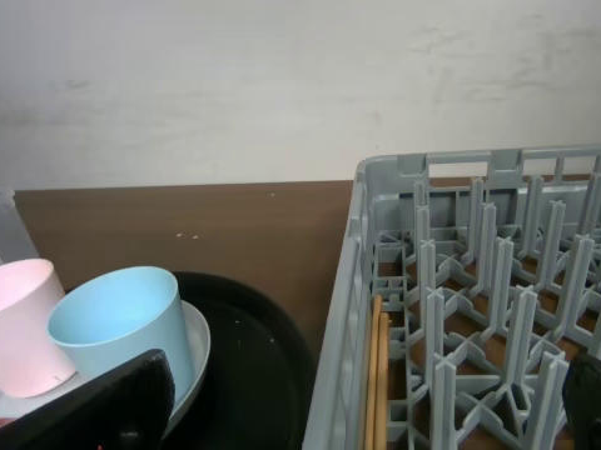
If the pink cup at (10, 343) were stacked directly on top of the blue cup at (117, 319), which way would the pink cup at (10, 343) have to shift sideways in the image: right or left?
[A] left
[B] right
[B] right
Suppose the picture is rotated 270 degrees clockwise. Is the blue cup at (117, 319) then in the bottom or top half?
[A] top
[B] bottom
[B] bottom
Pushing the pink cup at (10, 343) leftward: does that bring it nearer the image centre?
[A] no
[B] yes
[A] no
